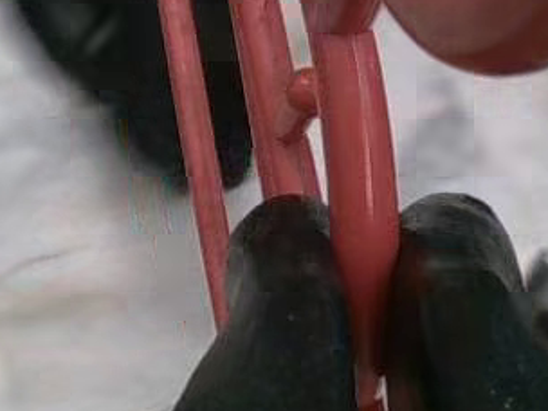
does point <300, 366> sit closer to the lens than point <132, 379> does
Yes or no?
yes
Need depth of point <53, 251> from the camera. (in cm) Round it.
about 80 centimeters
Is point <480, 316> located more distant from the camera compared to point <269, 173>? Yes or no?
no
Work out how far point <503, 260> is from the camera's viewpoint. (in cm) Round it.
about 8 centimeters
3 centimeters — is point <467, 40> closer than that to the camera? Yes or no?
no
how far is point <503, 260> from point <269, 173> in real life
(in cm) Round it.
about 5 centimeters
